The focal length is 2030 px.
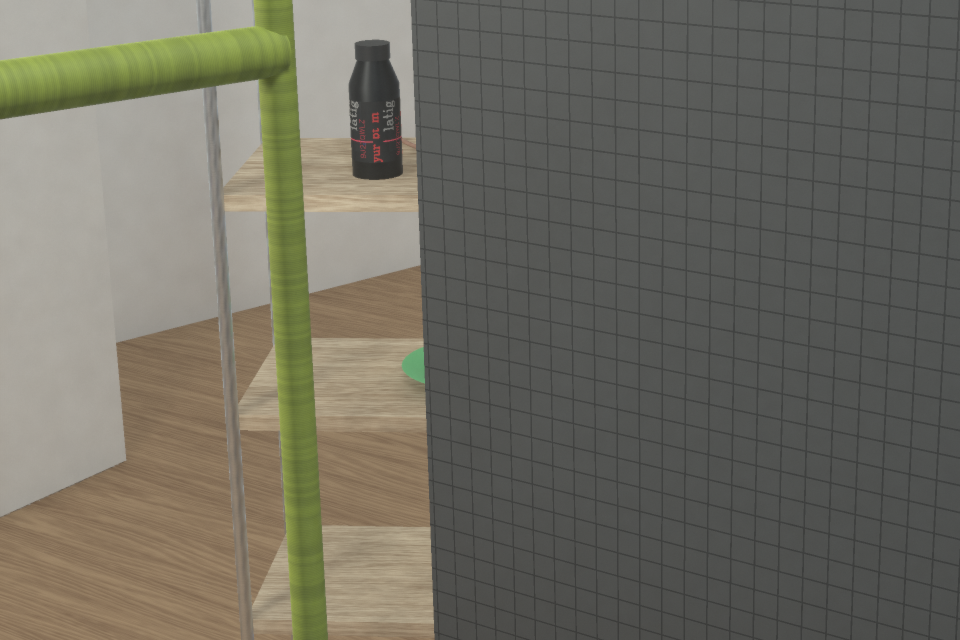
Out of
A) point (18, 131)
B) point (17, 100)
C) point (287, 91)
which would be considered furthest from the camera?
point (18, 131)

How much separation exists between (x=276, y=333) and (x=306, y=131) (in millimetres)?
3507

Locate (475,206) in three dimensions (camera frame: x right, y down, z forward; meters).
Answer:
(-0.002, -0.046, 0.821)

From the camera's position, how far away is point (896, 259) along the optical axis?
716 mm

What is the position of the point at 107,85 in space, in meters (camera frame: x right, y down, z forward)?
(-0.087, -0.055, 0.474)

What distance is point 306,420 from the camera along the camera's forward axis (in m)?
0.539

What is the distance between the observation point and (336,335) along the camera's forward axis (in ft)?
12.619

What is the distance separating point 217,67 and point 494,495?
39.5 centimetres

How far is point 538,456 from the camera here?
2.748ft

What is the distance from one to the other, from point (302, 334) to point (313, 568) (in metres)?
0.067

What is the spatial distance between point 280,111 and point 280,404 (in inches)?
3.15

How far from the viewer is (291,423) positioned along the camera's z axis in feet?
1.767

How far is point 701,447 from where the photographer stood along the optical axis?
0.788 meters

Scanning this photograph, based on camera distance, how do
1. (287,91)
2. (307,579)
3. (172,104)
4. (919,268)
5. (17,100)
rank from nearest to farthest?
(17,100) < (287,91) < (307,579) < (919,268) < (172,104)

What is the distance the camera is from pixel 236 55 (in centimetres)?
49.6

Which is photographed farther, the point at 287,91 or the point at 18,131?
the point at 18,131

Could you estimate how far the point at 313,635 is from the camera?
1.832 feet

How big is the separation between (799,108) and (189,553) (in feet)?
7.574

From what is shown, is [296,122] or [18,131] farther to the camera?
[18,131]

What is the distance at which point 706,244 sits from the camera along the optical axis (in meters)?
0.761

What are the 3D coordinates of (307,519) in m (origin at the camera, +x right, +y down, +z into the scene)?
(-0.047, 0.054, 0.547)

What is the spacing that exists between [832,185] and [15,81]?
35.2 centimetres

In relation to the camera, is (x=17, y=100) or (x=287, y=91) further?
(x=287, y=91)
